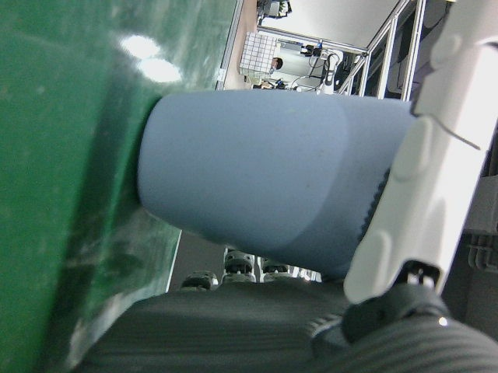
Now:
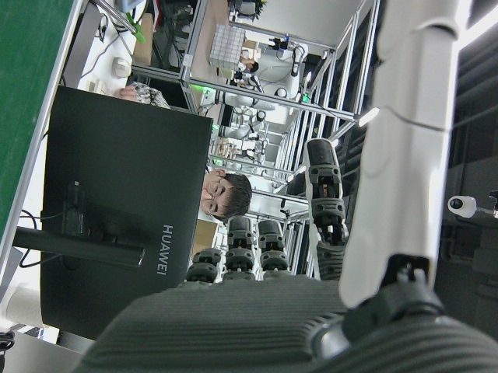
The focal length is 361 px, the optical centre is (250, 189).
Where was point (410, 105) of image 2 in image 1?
moved
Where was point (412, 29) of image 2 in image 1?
moved
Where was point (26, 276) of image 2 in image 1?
hidden
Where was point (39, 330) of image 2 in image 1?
out of view
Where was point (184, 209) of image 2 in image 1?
hidden
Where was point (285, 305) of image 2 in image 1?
moved
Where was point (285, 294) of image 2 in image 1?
moved
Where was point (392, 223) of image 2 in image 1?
moved
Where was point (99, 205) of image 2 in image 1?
hidden
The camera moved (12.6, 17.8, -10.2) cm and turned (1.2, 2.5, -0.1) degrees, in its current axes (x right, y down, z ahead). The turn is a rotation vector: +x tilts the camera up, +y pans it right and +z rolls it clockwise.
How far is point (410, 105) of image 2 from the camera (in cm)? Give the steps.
In image 1: it moved, so can't triangulate
Depth ~ 10.8 cm
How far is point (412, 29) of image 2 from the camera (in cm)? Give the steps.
In image 1: it moved, so can't triangulate
Depth ~ 11.7 cm
